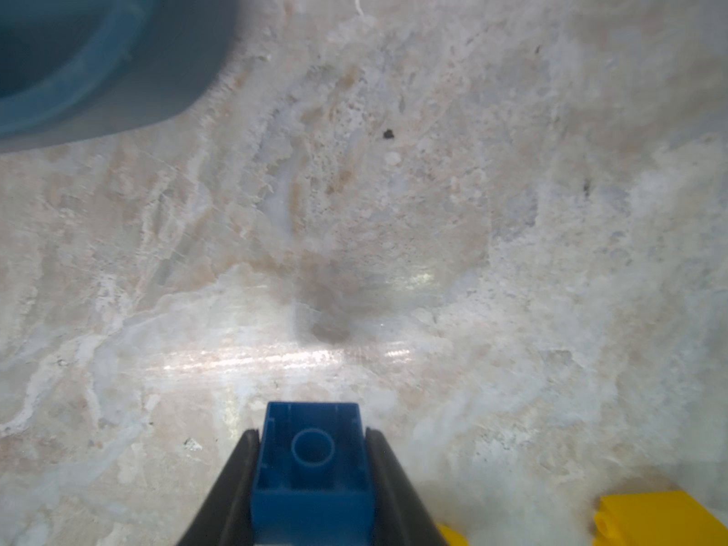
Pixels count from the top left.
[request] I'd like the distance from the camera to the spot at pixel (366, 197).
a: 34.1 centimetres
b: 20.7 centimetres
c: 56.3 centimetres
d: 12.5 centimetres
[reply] d
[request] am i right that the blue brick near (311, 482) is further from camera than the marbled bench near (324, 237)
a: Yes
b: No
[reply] b
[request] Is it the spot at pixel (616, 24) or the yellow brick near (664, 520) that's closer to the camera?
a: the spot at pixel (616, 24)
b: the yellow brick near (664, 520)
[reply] a
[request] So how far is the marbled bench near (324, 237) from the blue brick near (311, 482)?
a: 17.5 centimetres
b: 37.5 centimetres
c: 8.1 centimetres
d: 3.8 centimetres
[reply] c
